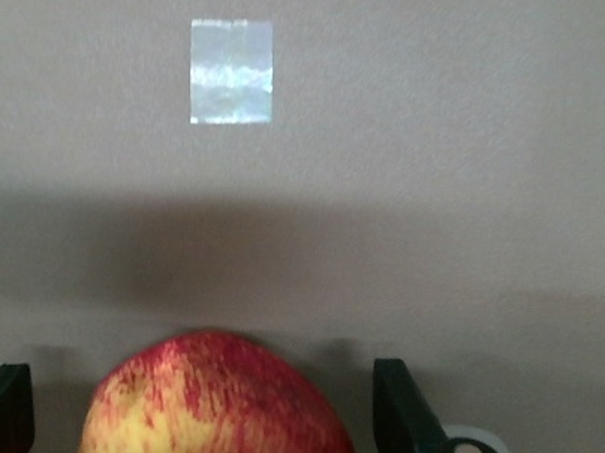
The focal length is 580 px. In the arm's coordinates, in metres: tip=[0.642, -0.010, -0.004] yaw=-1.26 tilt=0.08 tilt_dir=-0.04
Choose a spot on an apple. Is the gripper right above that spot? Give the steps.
Apple: at (216, 425)
Where the gripper would land: (206, 375)
Gap right in the picture ≈ 0.004 m
Gap up in the picture ≈ 0.009 m (as if seen from straight overhead; perspective puts the point's pixel below the landing spot)
Picture right, in the arm's axes = (cos(yaw), sin(yaw)) = (cos(-1.26), sin(-1.26)) = (0.306, -0.952)
Picture up, in the arm's axes = (-sin(yaw), cos(yaw)) = (0.952, 0.306)
Move = gap right × picture right + gap up × picture up = 0.004 × (0.306, -0.952) + 0.009 × (0.952, 0.306) = (0.010, -0.001) m
New position = tip + move = (0.642, -0.010) + (0.010, -0.001) = (0.652, -0.011) m
Length of the move = √(0.010² + (-0.001)²) = 0.010 m
Lined up (within 0.02 m)? 0.010 < 0.02, so yes
